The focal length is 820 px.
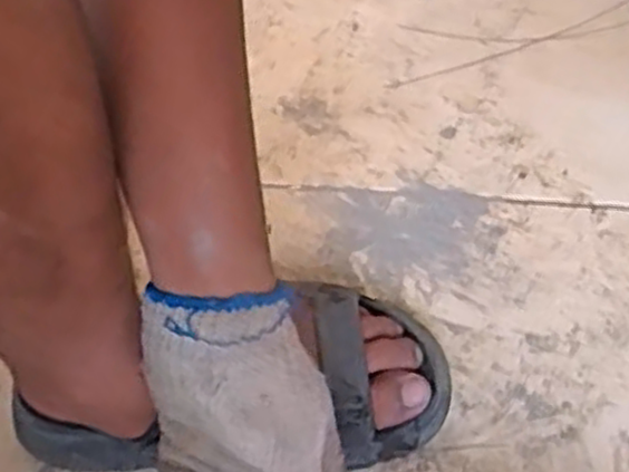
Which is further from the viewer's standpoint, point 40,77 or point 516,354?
point 516,354

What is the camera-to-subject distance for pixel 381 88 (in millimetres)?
681

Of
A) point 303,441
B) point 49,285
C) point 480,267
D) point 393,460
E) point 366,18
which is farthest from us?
point 366,18

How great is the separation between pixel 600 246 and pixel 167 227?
34.3 centimetres

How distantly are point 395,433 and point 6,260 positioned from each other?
277 millimetres

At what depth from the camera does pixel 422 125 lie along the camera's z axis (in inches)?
25.68

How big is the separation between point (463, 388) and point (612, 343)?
106 millimetres

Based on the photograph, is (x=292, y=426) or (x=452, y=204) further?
(x=452, y=204)

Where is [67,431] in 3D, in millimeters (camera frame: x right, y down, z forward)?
(-145, 115, 510)

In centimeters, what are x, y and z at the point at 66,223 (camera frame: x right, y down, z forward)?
(-8.9, -0.5, 31.0)

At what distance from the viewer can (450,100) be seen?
66.6 centimetres

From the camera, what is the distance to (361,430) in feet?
1.581

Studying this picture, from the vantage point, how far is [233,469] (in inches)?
16.35

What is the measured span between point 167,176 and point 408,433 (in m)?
0.240

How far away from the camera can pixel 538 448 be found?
0.497 meters

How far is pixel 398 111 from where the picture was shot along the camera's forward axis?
2.177 feet

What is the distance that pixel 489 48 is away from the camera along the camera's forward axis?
699 millimetres

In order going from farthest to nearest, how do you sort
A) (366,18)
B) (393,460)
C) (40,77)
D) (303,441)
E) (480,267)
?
(366,18) > (480,267) > (393,460) > (303,441) > (40,77)

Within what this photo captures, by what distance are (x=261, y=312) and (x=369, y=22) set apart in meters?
0.444

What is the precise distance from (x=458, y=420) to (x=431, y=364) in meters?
0.040

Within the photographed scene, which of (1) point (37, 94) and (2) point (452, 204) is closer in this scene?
(1) point (37, 94)

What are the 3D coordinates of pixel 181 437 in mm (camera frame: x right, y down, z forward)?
(-64, 99, 415)

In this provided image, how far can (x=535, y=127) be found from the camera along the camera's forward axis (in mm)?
635
